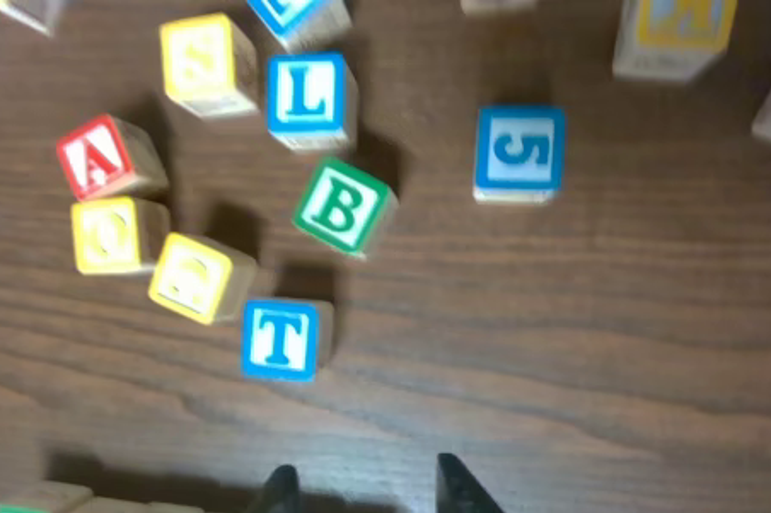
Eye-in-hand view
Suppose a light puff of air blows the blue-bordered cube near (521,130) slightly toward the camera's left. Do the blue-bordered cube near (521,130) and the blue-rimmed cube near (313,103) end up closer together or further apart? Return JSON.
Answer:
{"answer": "closer together"}
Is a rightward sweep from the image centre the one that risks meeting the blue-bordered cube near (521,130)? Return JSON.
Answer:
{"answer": "yes"}
